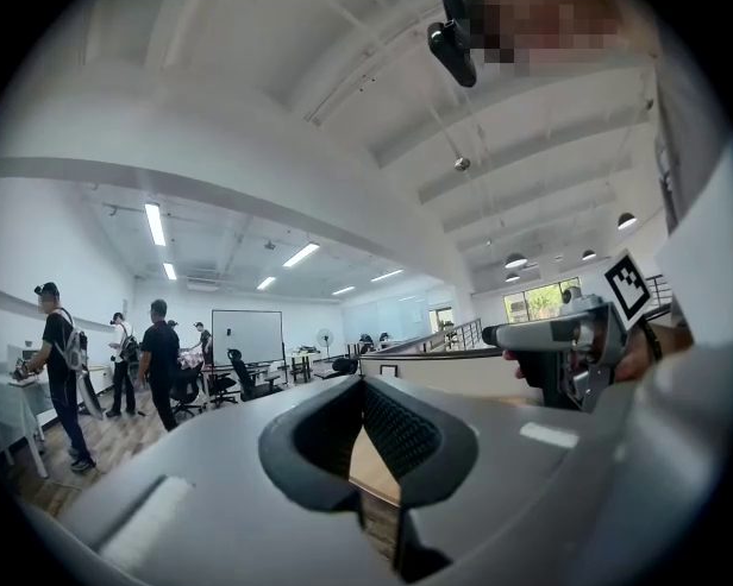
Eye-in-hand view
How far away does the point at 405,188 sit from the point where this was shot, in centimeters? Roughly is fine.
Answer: 321 cm.
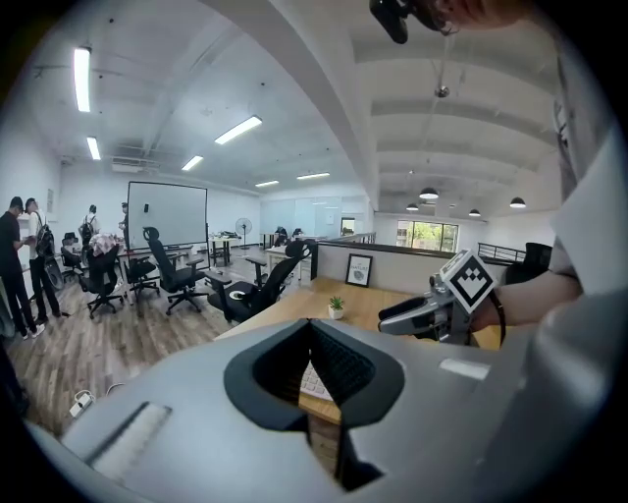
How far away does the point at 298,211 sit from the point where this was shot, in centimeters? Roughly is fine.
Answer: 602 cm.
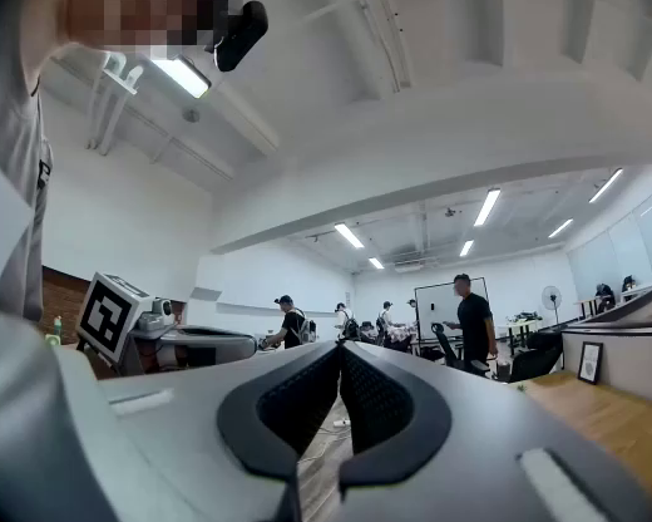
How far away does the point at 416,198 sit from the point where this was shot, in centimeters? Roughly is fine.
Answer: 142 cm.
